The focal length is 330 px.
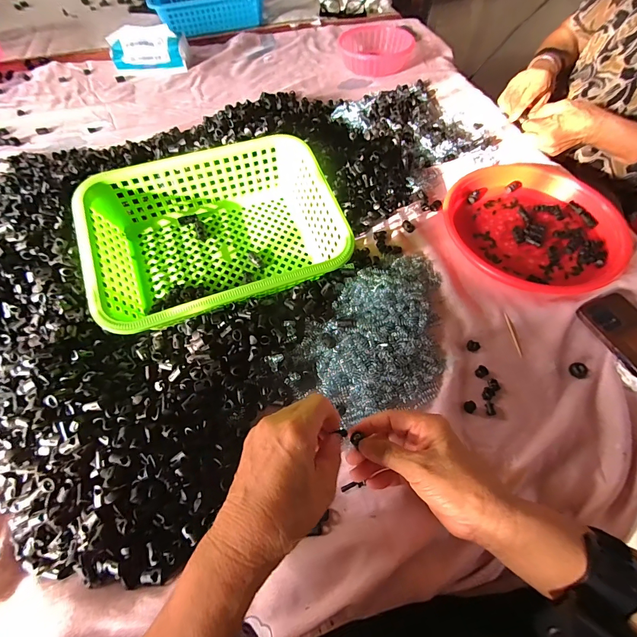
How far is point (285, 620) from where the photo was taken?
0.954 feet

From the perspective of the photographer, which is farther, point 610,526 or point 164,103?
point 164,103

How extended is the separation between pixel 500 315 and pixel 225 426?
370 mm

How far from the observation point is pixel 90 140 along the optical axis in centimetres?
66.7

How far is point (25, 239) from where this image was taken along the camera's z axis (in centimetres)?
42.1

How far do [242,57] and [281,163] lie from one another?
1.812 ft

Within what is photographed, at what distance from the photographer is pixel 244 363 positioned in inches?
15.09

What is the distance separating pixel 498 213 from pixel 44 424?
26.01 inches

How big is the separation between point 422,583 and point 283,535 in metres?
0.156

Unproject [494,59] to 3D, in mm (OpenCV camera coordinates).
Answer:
(439, -647, 837)

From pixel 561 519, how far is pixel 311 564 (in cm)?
20.8

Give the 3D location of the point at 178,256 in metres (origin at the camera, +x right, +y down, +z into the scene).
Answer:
(-0.195, -0.086, 0.466)

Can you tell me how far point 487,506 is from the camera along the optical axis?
25.1 centimetres

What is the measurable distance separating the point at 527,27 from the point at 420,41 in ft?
0.783

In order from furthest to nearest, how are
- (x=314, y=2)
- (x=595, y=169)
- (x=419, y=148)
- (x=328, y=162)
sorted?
(x=314, y=2), (x=595, y=169), (x=419, y=148), (x=328, y=162)

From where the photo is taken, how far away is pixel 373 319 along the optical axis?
417 millimetres

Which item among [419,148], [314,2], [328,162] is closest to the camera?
[328,162]

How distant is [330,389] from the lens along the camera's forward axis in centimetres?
38.9

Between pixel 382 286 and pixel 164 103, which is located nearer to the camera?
pixel 382 286

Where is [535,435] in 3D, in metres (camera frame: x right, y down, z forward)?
(0.237, 0.128, 0.367)

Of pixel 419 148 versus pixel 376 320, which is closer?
pixel 376 320

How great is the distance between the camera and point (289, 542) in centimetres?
21.9

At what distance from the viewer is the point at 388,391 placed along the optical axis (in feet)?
1.264
